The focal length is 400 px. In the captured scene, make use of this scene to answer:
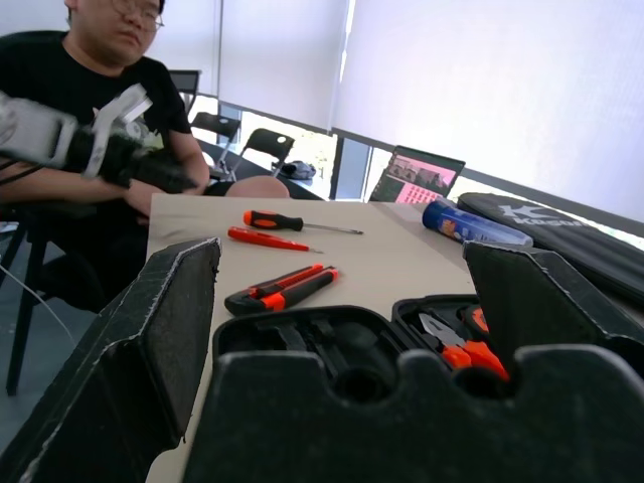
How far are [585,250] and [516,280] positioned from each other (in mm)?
595

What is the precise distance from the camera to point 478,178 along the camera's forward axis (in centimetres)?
114.7

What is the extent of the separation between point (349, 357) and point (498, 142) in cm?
99.2

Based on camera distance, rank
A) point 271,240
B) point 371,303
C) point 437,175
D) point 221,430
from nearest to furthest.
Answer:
point 221,430
point 371,303
point 271,240
point 437,175

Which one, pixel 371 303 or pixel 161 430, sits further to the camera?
pixel 371 303

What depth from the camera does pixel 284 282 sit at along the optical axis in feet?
1.30

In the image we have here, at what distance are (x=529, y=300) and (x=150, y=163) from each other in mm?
422

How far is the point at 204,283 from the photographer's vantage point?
0.292 feet

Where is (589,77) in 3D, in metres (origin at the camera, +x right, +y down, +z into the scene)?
(0.594, -0.356, 0.893)

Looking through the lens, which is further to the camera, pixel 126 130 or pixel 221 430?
pixel 126 130

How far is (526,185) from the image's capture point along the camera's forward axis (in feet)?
3.36

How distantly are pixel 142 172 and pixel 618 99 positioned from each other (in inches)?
37.06

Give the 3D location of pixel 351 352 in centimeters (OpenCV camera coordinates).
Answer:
(2.2, 8.6, 30.0)

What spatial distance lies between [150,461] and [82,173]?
1.386 feet

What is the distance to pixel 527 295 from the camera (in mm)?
76

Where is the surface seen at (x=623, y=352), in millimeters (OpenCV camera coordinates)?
(43, 17, 58)

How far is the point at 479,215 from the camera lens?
27.19 inches

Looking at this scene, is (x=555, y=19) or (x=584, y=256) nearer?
(x=584, y=256)

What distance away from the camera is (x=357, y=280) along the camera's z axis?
451mm

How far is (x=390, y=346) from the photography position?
0.30m

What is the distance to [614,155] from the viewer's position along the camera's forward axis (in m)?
0.85

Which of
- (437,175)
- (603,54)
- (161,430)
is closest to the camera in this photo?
(161,430)

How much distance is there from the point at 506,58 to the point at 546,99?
178 millimetres
